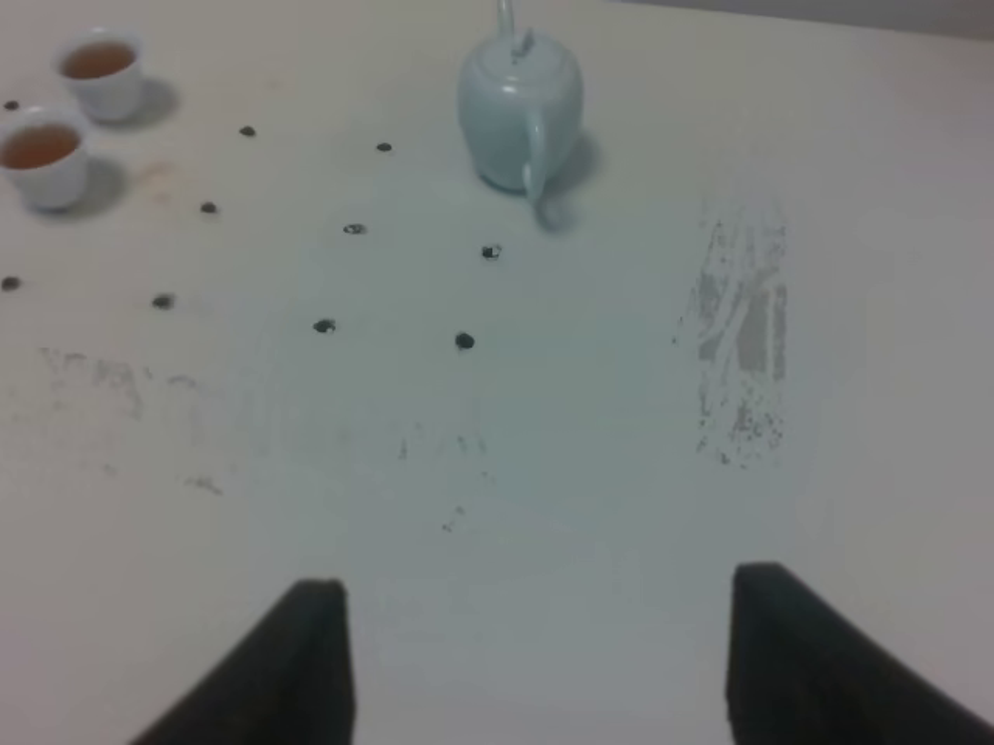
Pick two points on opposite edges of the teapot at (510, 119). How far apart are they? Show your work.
Physical size ≈ 8.2 cm
Edges: (479, 173), (555, 41)
Size in the image = sqrt((555 - 479)^2 + (173 - 41)^2) = 152 px
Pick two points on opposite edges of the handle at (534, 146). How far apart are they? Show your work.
Physical size ≈ 5.2 cm
Edges: (534, 109), (534, 204)
Size in the image = 204 - 109 = 95 px
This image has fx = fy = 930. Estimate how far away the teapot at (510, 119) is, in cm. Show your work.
Depth = focal length * physical size / size in the image = 930 * 8.2 / 152 = 50.2 cm
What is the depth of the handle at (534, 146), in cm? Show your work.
Depth = focal length * physical size / size in the image = 930 * 5.2 / 95 = 50.9 cm
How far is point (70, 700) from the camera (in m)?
0.35
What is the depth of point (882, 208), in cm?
53.1
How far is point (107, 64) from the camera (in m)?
0.56
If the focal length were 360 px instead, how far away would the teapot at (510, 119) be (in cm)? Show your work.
Depth = focal length * physical size / size in the image = 360 * 8.2 / 152 = 19.4 cm
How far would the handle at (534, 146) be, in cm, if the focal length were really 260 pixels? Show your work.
Depth = focal length * physical size / size in the image = 260 * 5.2 / 95 = 14.2 cm
